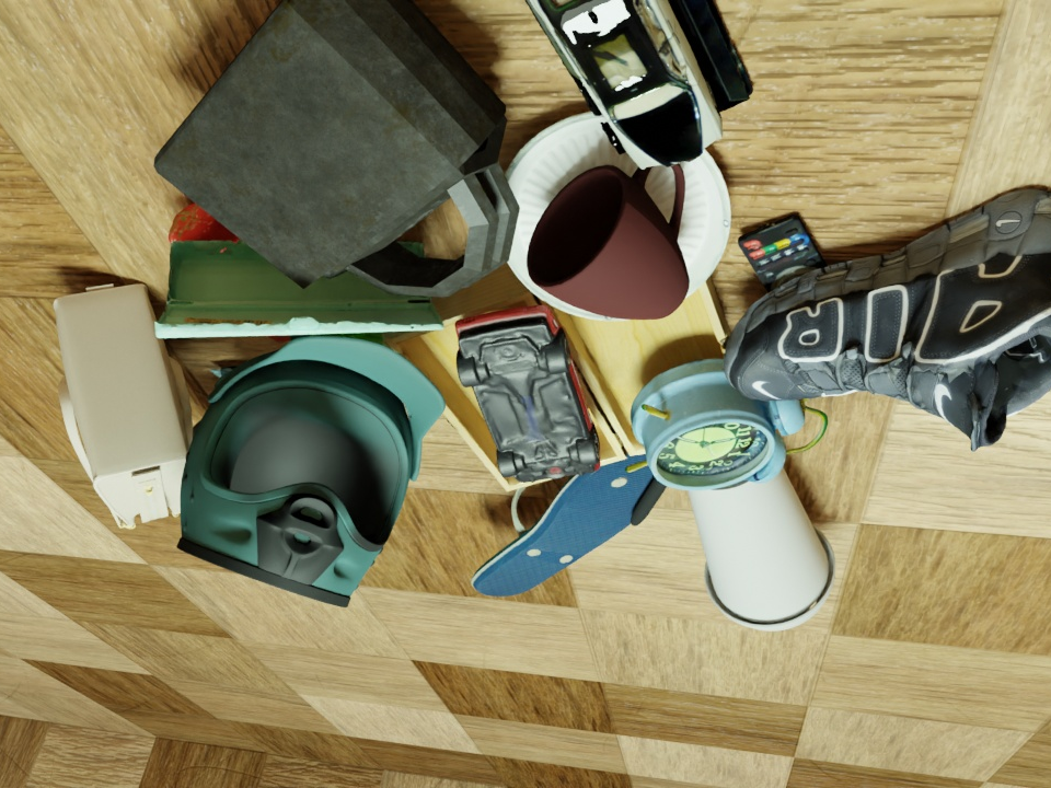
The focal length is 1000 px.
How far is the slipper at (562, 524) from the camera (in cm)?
104.8
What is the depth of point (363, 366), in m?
0.870
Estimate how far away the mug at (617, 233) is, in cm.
63.8
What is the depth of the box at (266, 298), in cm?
70.9
